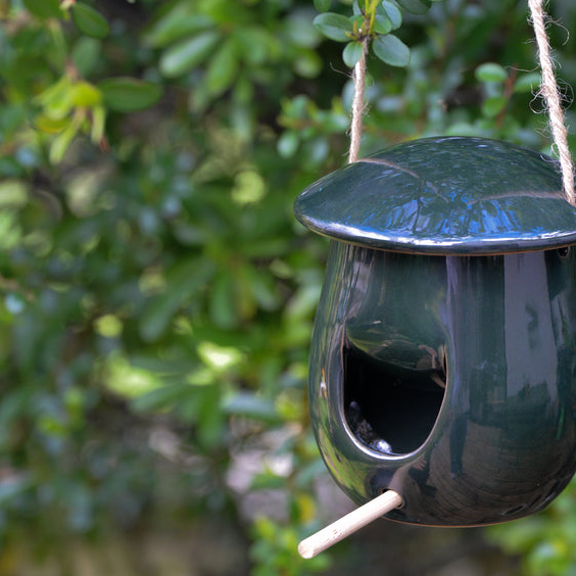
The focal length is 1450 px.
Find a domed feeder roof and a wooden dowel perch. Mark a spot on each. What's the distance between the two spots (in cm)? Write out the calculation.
Domed feeder roof: at (454, 198), depth ≈ 60.5 cm
Wooden dowel perch: at (349, 523), depth ≈ 61.6 cm
Gap in the image plane ≈ 14.5 cm
Depth gap = 61.6 - 60.5 = 1.1 cm
Total distance = sqrt(gap in the image plane^2 + depth gap^2) = sqrt(14.5^2 + 1.1^2) = 14.5 cm
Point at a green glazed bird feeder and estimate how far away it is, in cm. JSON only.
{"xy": [454, 329], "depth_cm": 63.1}
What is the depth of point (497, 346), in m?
0.633
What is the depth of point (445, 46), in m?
0.902
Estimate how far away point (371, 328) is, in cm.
64.3
